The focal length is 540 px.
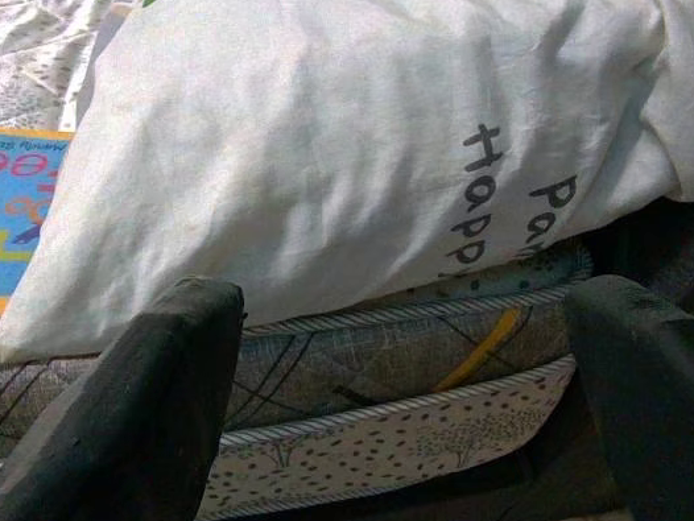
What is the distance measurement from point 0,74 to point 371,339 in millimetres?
418

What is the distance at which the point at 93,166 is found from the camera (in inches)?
9.28

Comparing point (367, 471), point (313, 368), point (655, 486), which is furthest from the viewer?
point (367, 471)

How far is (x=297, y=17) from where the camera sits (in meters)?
0.24

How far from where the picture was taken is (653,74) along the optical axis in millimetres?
229

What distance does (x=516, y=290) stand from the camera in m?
0.34

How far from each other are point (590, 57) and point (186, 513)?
0.755 feet

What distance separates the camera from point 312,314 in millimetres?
307

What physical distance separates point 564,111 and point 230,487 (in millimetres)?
319

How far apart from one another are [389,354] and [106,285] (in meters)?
0.17

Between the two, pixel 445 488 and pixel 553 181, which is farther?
pixel 445 488

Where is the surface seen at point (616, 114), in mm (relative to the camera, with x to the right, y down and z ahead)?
(121, -66, 236)

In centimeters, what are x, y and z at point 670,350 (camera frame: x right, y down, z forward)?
(4.3, 1.2, 6.9)

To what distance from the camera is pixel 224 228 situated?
229mm

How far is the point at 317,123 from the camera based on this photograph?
228 millimetres

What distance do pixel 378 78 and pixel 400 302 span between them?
14.1 centimetres

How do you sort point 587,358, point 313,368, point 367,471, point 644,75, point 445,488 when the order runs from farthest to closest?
point 445,488 > point 367,471 > point 313,368 > point 644,75 > point 587,358

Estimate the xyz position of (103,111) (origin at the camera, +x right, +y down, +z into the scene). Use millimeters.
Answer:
(-112, -69, 251)

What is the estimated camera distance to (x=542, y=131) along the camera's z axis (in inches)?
9.20

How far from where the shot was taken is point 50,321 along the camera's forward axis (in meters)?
0.22

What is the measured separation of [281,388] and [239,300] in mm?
225

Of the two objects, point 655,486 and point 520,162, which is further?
point 520,162

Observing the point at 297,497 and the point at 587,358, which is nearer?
the point at 587,358
